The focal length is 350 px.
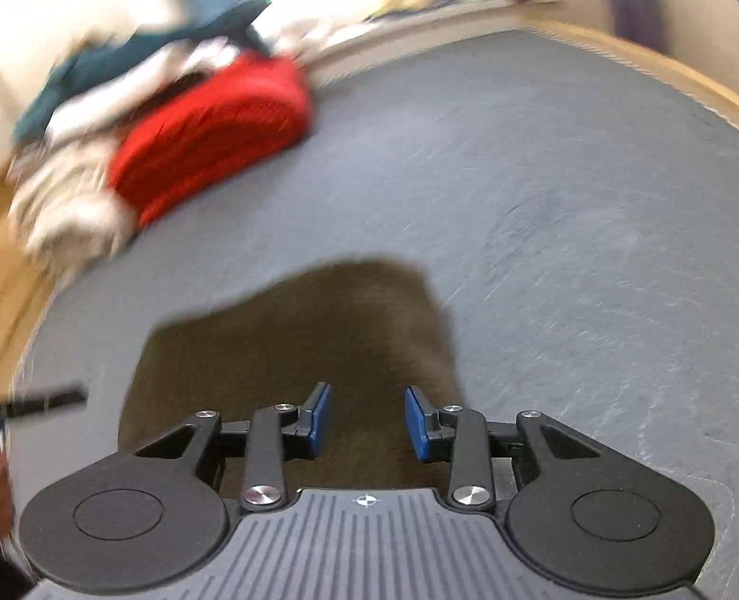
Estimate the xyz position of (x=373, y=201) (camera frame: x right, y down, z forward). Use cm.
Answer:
(0.6, -14.4, 50.1)

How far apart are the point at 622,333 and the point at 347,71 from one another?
4.027 feet

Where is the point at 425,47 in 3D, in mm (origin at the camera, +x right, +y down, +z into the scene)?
(202, -911, 1020)

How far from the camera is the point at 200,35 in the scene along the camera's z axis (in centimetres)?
67.2

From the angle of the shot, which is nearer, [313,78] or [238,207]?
[238,207]

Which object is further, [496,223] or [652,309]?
[496,223]

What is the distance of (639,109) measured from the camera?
421 millimetres

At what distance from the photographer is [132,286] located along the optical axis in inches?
27.58

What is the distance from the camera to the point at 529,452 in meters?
0.072

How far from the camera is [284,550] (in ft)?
0.141

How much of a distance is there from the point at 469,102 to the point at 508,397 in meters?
0.602

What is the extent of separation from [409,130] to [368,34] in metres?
0.724

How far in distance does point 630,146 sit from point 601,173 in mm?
100

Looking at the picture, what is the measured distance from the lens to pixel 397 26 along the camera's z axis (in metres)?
0.968

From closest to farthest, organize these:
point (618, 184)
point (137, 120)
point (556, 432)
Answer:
point (556, 432) → point (618, 184) → point (137, 120)

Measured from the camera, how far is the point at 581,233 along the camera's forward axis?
32.4 centimetres

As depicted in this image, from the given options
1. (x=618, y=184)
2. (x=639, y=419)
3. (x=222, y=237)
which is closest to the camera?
(x=639, y=419)

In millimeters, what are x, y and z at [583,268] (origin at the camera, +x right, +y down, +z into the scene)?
(210, -32, 300)

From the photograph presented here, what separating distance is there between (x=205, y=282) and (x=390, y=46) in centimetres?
105.4

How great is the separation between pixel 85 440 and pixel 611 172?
92.4 centimetres

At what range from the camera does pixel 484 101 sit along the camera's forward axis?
1.951 ft

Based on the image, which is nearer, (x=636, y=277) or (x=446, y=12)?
(x=636, y=277)

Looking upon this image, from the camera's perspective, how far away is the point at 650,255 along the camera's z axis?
27.2cm
